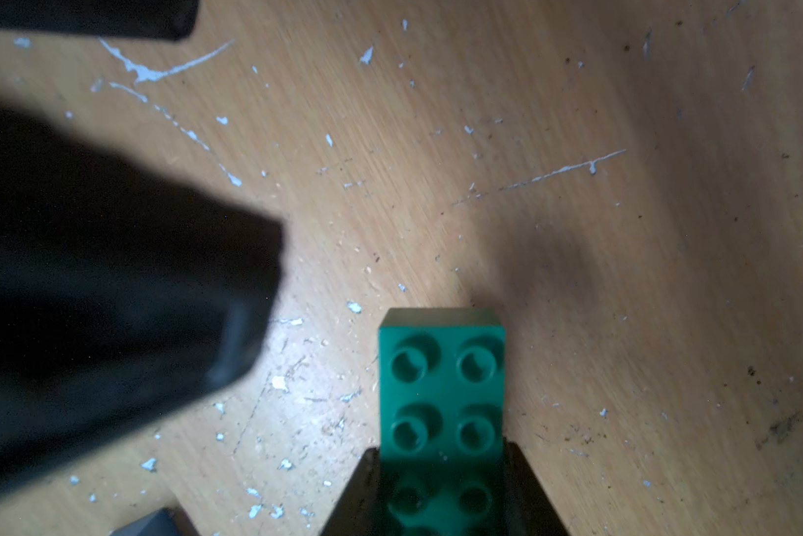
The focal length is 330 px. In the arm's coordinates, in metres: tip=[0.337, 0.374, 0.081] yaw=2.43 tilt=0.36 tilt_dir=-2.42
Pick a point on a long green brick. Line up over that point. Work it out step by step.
Long green brick: pixel (441, 387)
Going straight down, the gripper lands at: (429, 466)
Gap right in the image ≈ 0.001 m
Gap up in the image ≈ 0.028 m
Image right, in the arm's axes = (cos(yaw), sin(yaw)) = (cos(2.43), sin(2.43)) = (-0.757, 0.653)
Image up, in the arm's axes = (-sin(yaw), cos(yaw)) = (-0.653, -0.757)
Move = gap right × image right + gap up × image up = 0.001 × (-0.757, 0.653) + 0.028 × (-0.653, -0.757) = (-0.019, -0.021) m
Goal = tip + move = (0.337, 0.374) + (-0.019, -0.021) = (0.318, 0.353) m
Distance to move = √((-0.019)² + (-0.021)²) = 0.028 m
Already lined up (within 0.02 m)? 0.028 ≥ 0.02, so no
